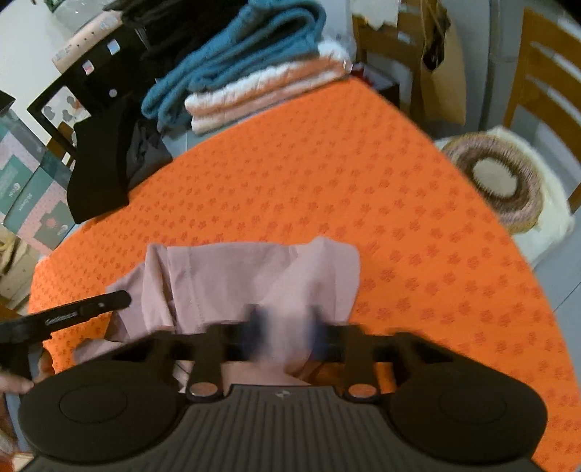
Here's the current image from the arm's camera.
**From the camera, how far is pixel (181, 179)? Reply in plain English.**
Pixel (181, 179) lies at roughly 37 centimeters from the camera.

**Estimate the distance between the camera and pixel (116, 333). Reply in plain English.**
By my estimate, pixel (116, 333) is 27 centimeters from the camera.

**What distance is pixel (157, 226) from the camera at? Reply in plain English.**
The scene depth at pixel (157, 226) is 33 centimeters.

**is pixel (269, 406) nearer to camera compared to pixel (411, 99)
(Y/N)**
Y

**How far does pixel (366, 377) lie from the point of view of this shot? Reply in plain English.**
Pixel (366, 377) sits 6 centimeters from the camera.

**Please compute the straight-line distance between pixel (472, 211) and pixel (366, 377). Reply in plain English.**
Going straight from pixel (472, 211) to pixel (366, 377) covers 23 centimeters.

